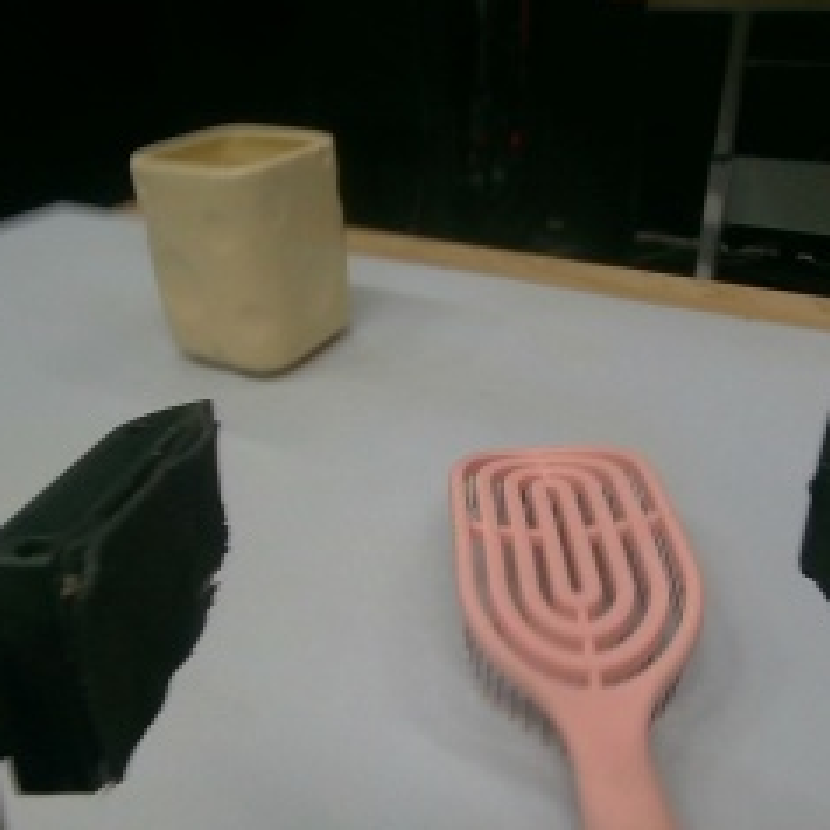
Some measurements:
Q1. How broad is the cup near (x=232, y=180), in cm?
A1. roughly 9.9cm

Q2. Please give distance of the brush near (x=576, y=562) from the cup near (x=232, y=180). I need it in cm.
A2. roughly 23.0cm

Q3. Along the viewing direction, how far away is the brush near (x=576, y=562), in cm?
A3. roughly 23.9cm

